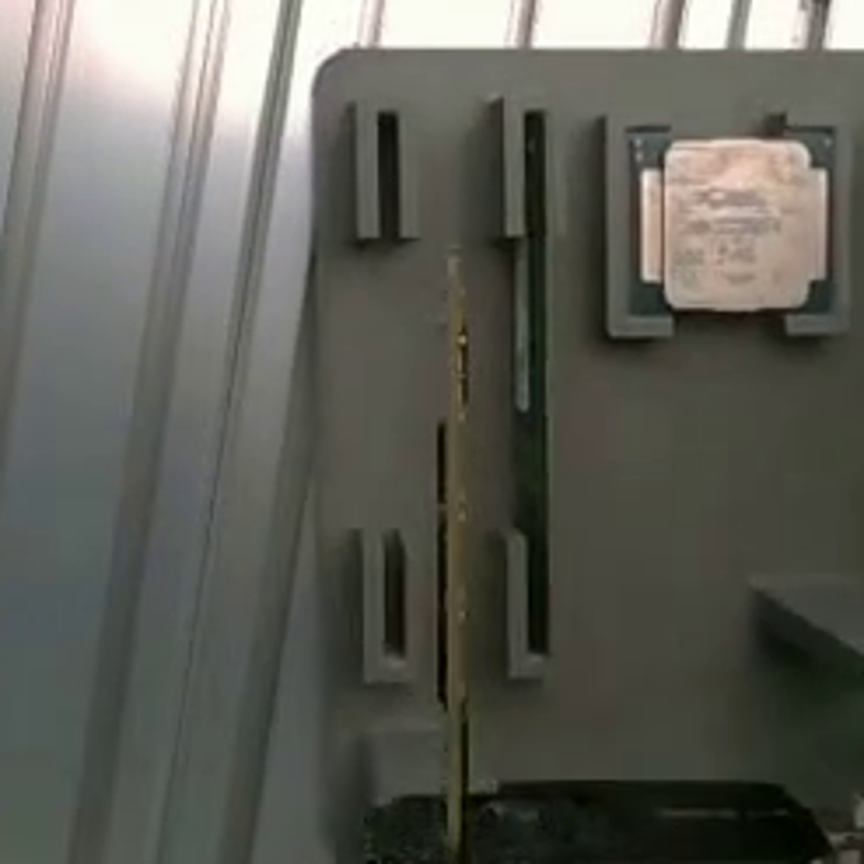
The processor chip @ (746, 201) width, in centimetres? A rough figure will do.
Approx. 4 cm
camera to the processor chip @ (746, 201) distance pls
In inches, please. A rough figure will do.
Approx. 14 in
